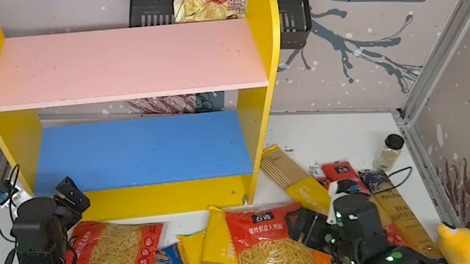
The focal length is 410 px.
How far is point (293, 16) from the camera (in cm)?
95.9
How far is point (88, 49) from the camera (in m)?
0.792
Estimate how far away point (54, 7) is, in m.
1.019
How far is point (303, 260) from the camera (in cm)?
87.9
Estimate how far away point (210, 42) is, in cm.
80.0
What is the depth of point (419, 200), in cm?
104.3
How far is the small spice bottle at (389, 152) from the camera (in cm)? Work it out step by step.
Physical size ~ 10.5 cm
Edge pixels: (379, 170), (399, 135)
Size in pixels = sqrt((399 - 379)**2 + (170 - 135)**2) = 40 px
Distance from the camera = focal length * physical size / size in pixels = 410 * 10.5 / 40 = 107.6 cm
